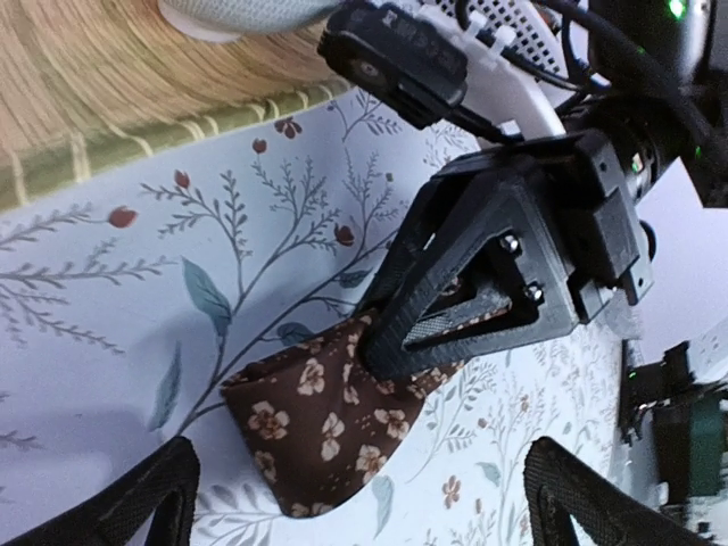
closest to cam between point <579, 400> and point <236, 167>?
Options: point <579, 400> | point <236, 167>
point <236, 167>
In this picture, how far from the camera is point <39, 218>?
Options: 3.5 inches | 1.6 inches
3.5 inches
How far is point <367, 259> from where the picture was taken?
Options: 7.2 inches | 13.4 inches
7.2 inches
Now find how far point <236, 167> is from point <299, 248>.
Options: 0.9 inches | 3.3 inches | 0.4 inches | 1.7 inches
1.7 inches
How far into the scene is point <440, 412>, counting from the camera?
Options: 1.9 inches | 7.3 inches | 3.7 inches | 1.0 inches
7.3 inches
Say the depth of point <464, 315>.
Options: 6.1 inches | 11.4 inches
6.1 inches
